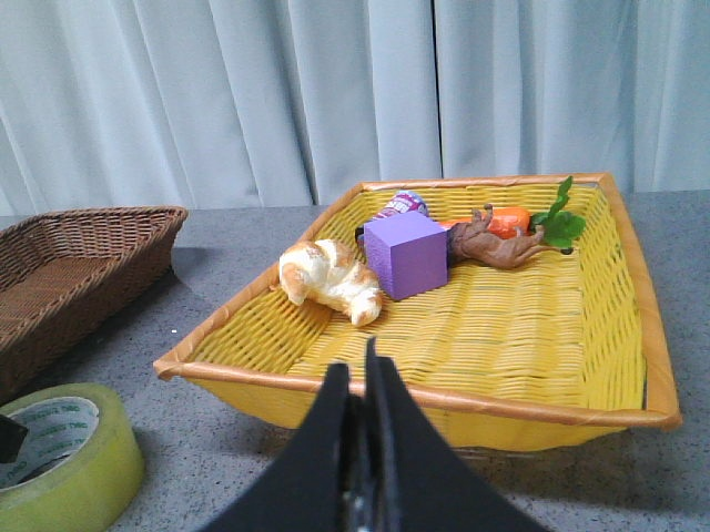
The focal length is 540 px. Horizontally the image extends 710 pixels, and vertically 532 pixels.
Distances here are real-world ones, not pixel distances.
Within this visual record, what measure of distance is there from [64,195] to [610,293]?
2.846 ft

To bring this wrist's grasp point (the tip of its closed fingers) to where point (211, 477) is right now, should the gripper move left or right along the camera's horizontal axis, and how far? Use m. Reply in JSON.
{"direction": "left", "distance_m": 0.094}

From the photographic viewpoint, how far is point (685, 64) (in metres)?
0.620

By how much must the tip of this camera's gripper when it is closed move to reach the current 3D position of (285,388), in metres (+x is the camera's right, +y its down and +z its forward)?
(-0.041, 0.045, 0.195)

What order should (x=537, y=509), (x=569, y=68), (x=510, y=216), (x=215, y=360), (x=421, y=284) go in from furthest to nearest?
(x=569, y=68)
(x=510, y=216)
(x=421, y=284)
(x=215, y=360)
(x=537, y=509)

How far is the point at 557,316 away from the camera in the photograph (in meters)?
0.453

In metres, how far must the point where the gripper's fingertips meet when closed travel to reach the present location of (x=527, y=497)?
0.243

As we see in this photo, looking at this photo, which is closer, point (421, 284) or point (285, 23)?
point (421, 284)

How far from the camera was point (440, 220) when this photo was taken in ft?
2.033

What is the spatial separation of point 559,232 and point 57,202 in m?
0.815

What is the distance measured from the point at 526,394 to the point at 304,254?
0.207 m

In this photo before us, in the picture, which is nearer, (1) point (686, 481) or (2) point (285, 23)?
(1) point (686, 481)

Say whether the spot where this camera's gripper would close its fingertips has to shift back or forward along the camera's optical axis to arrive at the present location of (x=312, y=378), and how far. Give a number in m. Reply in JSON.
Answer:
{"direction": "forward", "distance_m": 0.195}

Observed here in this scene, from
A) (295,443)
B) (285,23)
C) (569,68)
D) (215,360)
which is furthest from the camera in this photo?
(285,23)

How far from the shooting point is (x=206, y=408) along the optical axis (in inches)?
16.60

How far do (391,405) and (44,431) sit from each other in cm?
38.0

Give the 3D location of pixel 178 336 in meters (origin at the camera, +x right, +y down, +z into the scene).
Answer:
(-0.165, 0.079, 0.522)

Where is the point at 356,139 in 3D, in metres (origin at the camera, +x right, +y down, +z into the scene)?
(0.007, -0.160, 0.763)

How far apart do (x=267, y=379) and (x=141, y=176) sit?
669 mm

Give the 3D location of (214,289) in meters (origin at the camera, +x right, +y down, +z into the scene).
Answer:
(-0.151, 0.040, 0.603)

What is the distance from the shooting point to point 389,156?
0.750 m

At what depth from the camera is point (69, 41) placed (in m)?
0.818

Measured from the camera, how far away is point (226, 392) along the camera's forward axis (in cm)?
34.0

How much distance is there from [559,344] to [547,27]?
404 millimetres

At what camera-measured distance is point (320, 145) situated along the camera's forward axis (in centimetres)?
77.0

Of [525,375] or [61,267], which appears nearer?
[525,375]

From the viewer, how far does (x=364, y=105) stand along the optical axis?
74.4 centimetres
